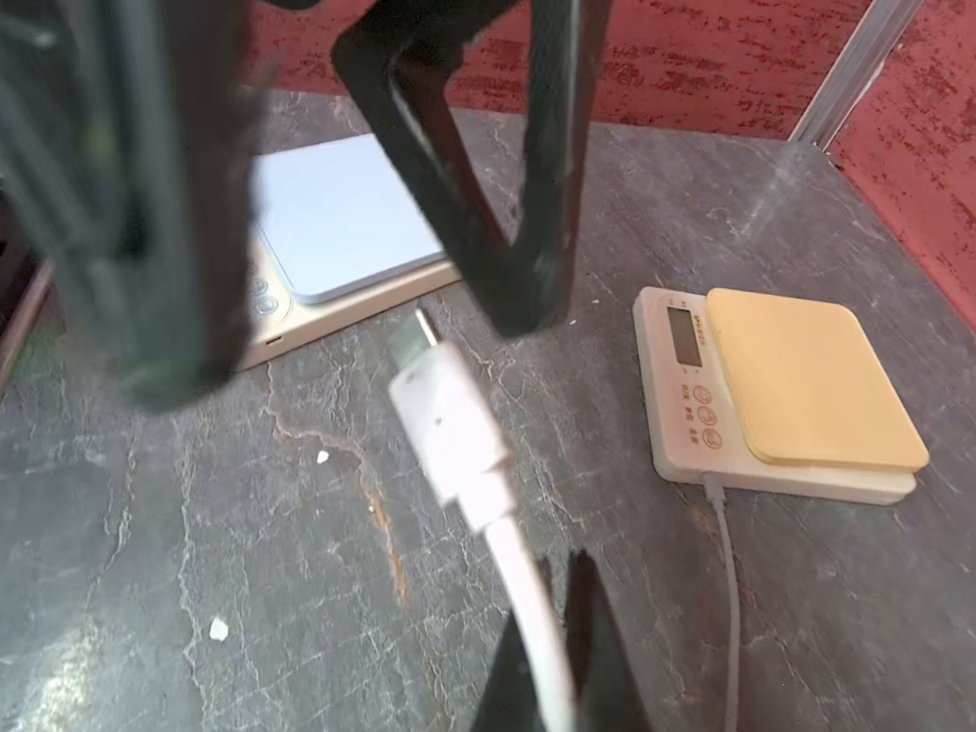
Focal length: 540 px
| the beige-topped electronic scale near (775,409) depth value (mm) | 338 |
| left/right shift for the beige-topped electronic scale (mm; count right as positive) | +143 |
